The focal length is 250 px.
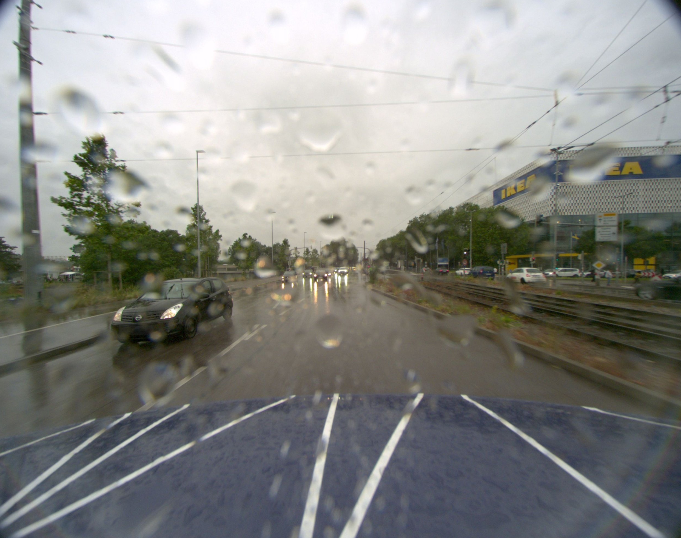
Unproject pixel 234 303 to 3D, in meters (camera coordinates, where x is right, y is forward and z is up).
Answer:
(-3.81, 8.90, -1.24)

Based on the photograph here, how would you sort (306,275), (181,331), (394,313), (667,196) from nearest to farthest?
(181,331)
(394,313)
(306,275)
(667,196)

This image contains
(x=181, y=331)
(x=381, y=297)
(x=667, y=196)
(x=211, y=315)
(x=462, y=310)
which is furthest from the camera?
(x=667, y=196)

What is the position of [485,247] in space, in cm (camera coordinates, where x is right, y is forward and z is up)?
(3451, 6006, 513)

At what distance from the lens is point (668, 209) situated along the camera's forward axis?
64932 mm

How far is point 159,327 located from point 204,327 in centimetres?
110

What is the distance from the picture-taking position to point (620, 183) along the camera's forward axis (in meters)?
65.6

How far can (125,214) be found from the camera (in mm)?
13522

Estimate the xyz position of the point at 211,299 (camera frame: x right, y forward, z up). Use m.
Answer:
(-3.59, 6.88, -0.86)

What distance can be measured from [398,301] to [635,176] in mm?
94529

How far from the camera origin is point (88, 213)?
40.8ft

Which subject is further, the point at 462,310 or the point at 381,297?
the point at 381,297

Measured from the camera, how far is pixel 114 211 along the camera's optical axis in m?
13.0

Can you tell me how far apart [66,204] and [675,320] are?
25.4 metres

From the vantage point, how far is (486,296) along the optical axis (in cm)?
1486

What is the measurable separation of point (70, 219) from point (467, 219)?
7011cm

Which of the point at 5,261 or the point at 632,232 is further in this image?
the point at 5,261

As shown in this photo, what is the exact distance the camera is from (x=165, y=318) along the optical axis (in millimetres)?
5482

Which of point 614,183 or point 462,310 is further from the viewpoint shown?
point 614,183

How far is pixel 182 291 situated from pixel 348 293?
9736mm

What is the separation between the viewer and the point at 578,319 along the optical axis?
8577mm

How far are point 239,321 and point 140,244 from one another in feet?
176

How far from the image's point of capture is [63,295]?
10518mm
